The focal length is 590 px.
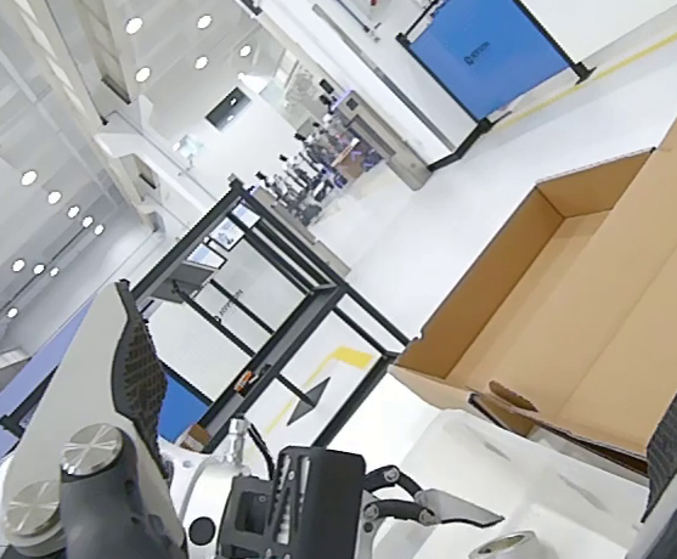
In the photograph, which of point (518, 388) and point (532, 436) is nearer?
point (532, 436)

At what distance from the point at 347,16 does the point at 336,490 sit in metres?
4.33

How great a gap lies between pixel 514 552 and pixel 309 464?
0.20m

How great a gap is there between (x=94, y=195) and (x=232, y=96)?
5.454ft

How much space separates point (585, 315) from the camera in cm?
46.9

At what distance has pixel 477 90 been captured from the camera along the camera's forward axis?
4558mm

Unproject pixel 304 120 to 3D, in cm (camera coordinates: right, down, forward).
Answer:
(-37.2, -140.4, 569.0)

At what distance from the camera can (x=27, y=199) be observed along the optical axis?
598.3 centimetres

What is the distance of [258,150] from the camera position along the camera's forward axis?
5.76 meters

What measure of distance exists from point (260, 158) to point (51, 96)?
73.86 inches

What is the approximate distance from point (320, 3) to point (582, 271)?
158.76 inches

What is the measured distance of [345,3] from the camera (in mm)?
4118

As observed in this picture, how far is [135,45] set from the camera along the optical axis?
5.71m

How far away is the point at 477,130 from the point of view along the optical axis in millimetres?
4900

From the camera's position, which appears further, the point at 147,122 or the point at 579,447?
the point at 147,122

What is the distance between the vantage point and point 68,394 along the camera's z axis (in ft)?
0.33

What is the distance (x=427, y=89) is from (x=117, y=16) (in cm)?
267.4

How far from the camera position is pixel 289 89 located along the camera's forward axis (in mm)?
5670

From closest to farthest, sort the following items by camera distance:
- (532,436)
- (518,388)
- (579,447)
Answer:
(579,447) → (532,436) → (518,388)

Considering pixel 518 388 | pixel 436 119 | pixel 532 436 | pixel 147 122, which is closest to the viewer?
pixel 532 436

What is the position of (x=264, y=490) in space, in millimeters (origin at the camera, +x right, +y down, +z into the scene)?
(-44, 126, 352)

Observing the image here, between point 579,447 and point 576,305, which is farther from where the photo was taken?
point 576,305

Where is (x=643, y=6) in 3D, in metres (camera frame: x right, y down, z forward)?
(1.724, -1.549, 3.128)
